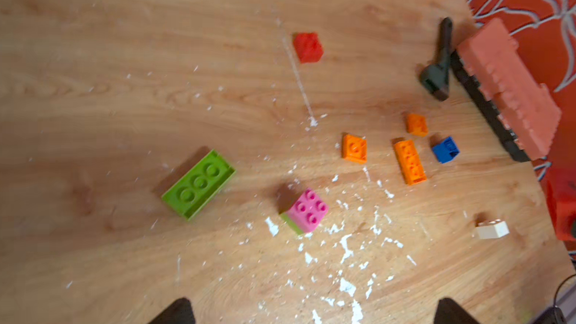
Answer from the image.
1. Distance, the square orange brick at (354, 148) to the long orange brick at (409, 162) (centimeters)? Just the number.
9.9
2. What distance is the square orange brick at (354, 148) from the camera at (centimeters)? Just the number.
34.0
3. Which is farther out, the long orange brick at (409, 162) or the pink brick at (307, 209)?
long orange brick
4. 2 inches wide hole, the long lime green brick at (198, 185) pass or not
Yes.
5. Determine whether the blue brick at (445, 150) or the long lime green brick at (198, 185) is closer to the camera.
long lime green brick
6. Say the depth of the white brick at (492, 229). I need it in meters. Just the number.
0.398
